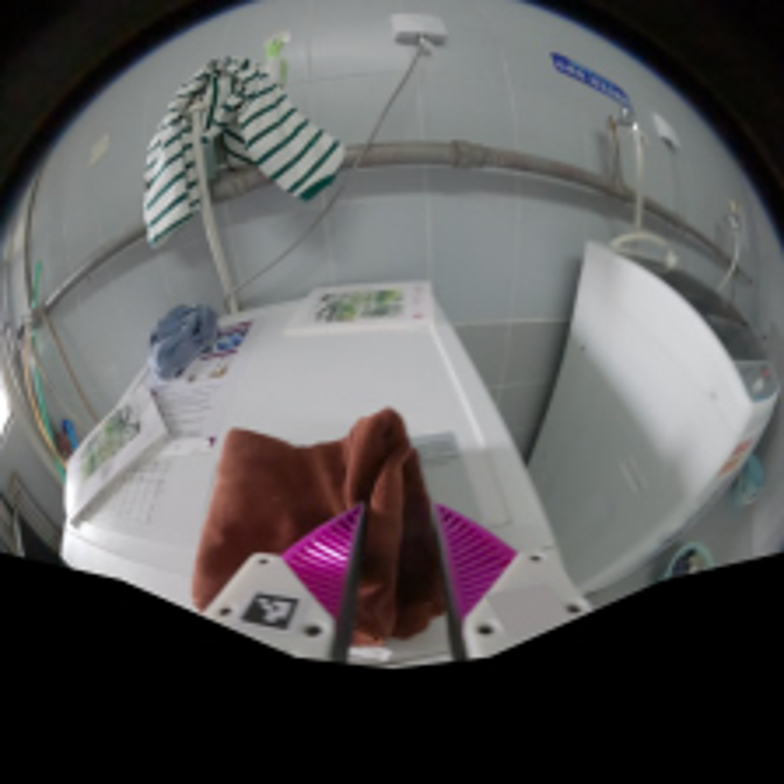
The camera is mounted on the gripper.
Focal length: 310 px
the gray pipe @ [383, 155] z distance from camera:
15.1 inches
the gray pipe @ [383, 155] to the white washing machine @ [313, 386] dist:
15.0 inches
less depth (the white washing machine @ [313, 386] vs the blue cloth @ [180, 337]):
the white washing machine
